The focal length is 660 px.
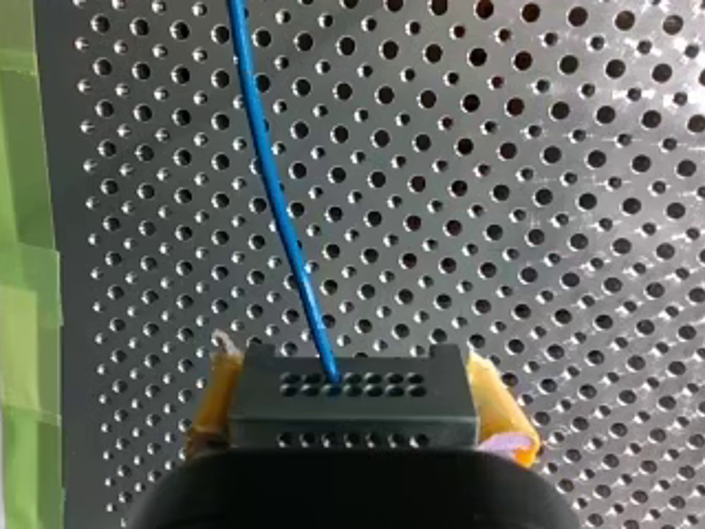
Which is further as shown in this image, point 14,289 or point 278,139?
point 14,289

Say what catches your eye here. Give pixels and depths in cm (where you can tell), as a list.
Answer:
- blue cable [287,219]
- perforated table [591,219]: 32.1 cm
- black connector [355,386]

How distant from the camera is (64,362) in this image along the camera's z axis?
0.390 meters

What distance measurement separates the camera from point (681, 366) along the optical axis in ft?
1.117

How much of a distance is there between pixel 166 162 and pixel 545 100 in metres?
0.188

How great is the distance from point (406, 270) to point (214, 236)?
0.103 meters

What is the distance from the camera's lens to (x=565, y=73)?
30.2 centimetres

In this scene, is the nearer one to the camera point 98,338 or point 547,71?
point 547,71

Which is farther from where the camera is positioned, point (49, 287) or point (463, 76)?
point (49, 287)

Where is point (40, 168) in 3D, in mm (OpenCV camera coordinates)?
(-165, -51, 352)

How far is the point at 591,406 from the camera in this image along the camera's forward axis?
35.3 centimetres

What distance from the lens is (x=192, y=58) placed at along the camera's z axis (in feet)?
1.056

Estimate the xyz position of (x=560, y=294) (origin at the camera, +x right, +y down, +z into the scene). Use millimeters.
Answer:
(105, 15, 335)

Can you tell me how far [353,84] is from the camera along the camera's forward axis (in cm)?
31.6

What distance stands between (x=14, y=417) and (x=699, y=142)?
41.0cm

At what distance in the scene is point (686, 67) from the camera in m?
0.295

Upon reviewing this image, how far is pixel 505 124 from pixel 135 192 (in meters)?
0.191

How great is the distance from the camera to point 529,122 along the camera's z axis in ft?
1.018
